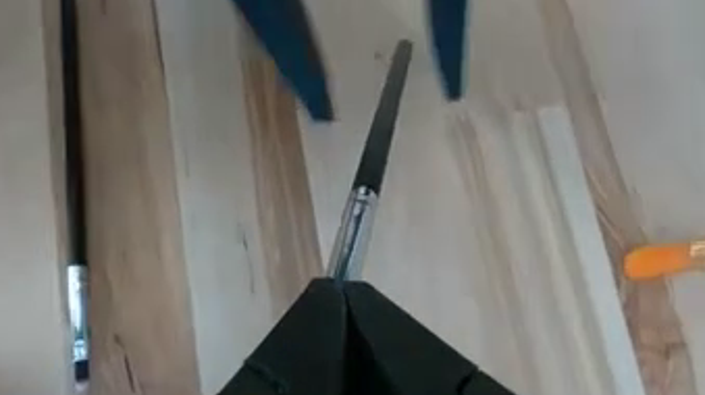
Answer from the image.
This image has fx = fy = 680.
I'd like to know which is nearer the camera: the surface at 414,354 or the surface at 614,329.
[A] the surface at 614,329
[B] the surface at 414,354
B
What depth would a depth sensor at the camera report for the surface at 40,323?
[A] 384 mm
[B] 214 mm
B
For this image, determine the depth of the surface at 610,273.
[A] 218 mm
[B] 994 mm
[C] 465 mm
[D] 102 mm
A
